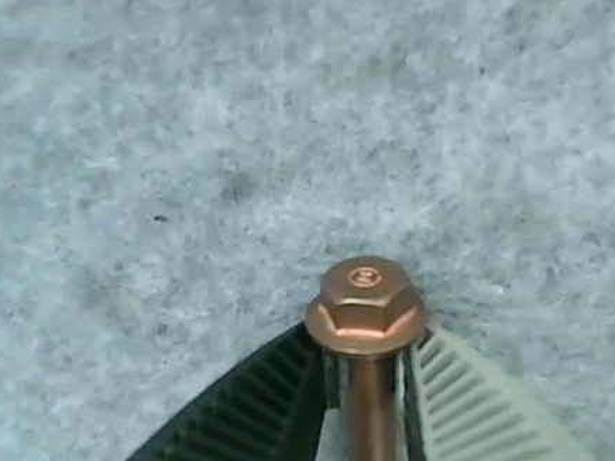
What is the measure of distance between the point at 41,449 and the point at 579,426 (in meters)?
0.110

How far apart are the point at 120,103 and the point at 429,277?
59 mm

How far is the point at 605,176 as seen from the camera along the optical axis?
0.098m

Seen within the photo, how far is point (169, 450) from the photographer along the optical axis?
9.1cm

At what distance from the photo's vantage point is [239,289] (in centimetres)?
11.7

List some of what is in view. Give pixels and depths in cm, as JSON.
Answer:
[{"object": "bolt", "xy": [366, 309], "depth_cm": 10.4}]

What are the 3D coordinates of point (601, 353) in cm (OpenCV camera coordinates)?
(5.3, 2.2, 11.2)

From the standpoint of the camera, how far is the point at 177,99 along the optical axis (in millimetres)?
103

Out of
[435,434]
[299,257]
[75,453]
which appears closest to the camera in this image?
[435,434]

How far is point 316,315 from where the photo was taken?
0.109 meters

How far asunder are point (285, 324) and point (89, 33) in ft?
0.192

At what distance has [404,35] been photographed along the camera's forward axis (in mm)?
94

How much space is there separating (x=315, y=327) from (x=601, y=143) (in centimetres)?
5.5

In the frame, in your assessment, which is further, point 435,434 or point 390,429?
point 390,429

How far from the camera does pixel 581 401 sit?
0.117 metres

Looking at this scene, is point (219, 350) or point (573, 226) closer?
point (573, 226)

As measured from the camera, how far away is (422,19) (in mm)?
93

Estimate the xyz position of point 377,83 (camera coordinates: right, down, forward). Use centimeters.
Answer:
(1.1, -2.3, 9.8)
